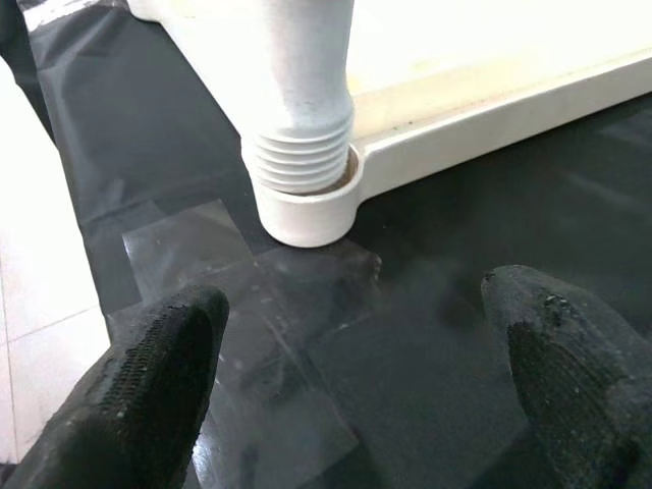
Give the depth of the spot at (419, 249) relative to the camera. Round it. Somewhere near 20 centimeters.
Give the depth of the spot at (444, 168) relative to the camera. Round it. Somewhere near 23 centimeters.
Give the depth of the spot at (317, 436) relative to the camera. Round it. Somewhere near 15 centimeters.
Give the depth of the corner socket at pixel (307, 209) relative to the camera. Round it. Somewhere near 18 centimeters.
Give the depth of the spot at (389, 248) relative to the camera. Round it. Somewhere near 20 centimeters.
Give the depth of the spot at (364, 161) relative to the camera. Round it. Somewhere near 19 centimeters.
